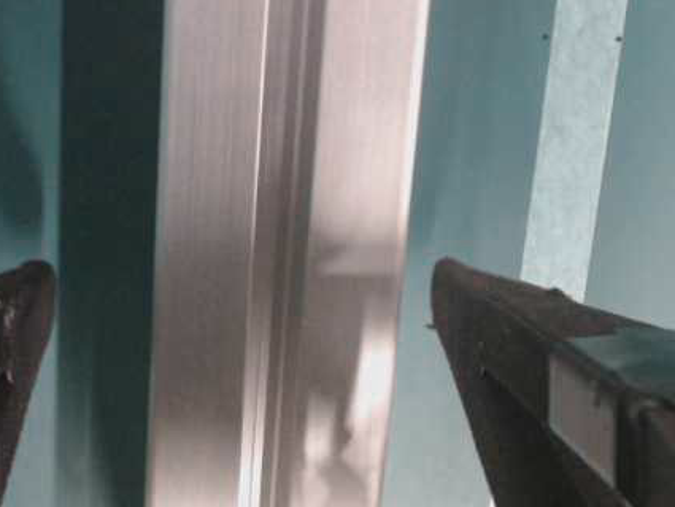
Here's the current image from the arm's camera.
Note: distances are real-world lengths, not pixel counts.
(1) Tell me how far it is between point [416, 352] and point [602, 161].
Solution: 4.5 cm
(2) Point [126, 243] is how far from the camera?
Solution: 17.0 cm
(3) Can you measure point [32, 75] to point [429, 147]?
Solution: 6.7 cm
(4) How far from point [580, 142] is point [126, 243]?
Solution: 7.9 cm
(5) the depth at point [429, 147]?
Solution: 17.2 cm
